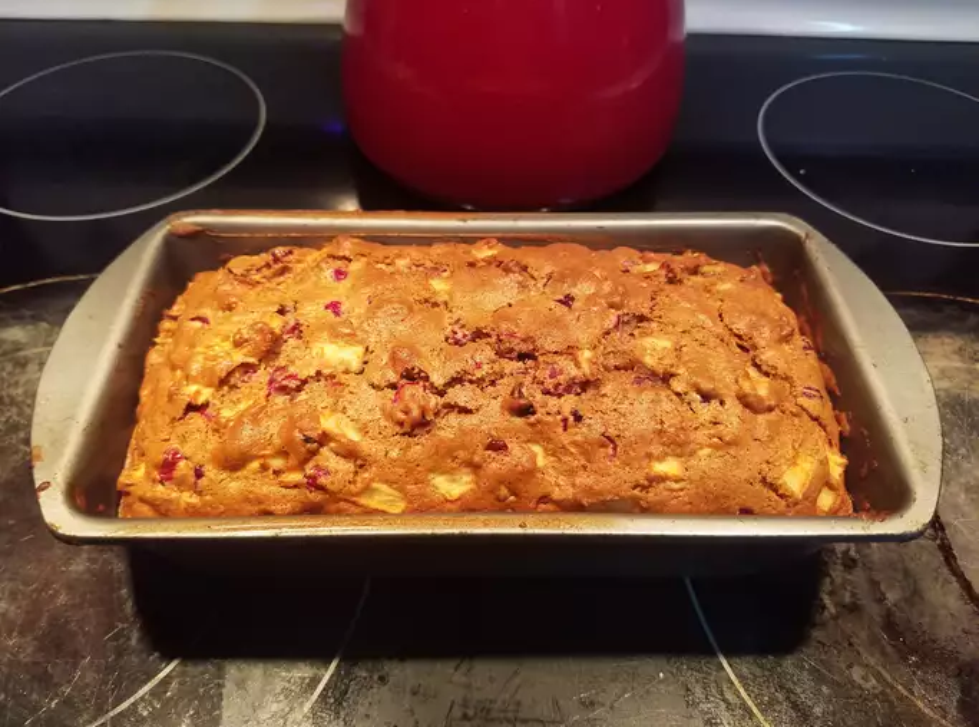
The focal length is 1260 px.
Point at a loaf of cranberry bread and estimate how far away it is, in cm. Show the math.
Location: (480, 386)
Endpoints: (142, 386), (824, 392)
Apparent size = sqrt((824 - 142)^2 + (392 - 386)^2) = 682 px
Physical size ≈ 22.2 cm
Distance from the camera = focal length * physical size / apparent size = 1260 * 22.2 / 682 = 41.0 cm
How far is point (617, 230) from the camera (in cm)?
45.9
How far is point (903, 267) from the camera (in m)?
0.51
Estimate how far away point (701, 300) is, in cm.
43.8
